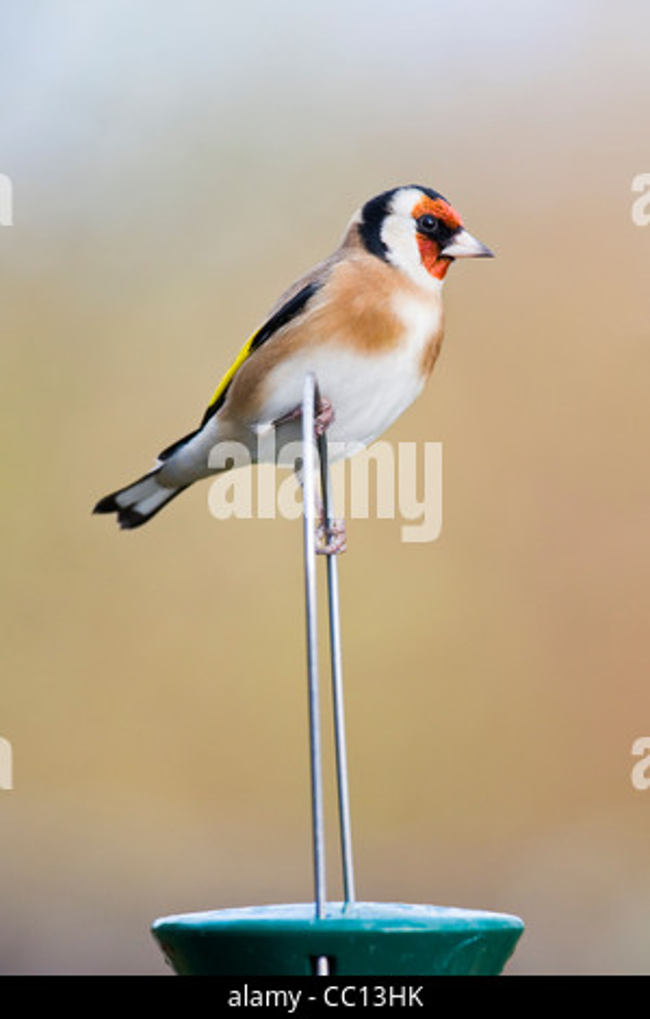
So how far away from us is point [336, 345] in this picture, in centimeters? Format: JSON
Answer: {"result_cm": 61.8}
Can you see whether the goldfinch or the green plastic feeder top is farther from the camera? Format: JSON
Answer: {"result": "goldfinch"}
Find the distance between the green plastic feeder top near [339, 942] and the thin metal rod near [313, 636]. Measure in centimeters. Format: JSON
Answer: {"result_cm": 7.2}
From where this photo was taken, how far away is the thin metal rod near [313, 636], in centimeters? Format: JSON
Answer: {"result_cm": 50.1}
Point [423, 313] closer than 33 centimetres to the lens? Format: JSON
Answer: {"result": false}
distance camera point [440, 226]
Measure in centimeters. Format: JSON
Answer: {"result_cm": 62.3}
